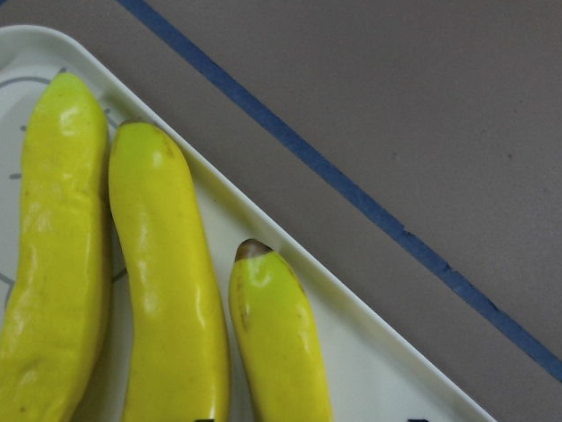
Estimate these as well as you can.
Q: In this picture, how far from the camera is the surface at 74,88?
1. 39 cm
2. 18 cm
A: 2. 18 cm
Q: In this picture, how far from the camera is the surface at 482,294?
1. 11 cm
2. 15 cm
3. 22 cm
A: 3. 22 cm
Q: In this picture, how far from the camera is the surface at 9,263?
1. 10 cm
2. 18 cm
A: 2. 18 cm
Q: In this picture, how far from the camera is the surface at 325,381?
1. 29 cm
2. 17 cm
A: 2. 17 cm
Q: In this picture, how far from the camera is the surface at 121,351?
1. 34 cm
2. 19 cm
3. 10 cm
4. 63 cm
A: 2. 19 cm
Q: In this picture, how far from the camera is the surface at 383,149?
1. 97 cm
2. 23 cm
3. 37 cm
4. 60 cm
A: 2. 23 cm
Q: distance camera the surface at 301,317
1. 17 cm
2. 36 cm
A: 1. 17 cm
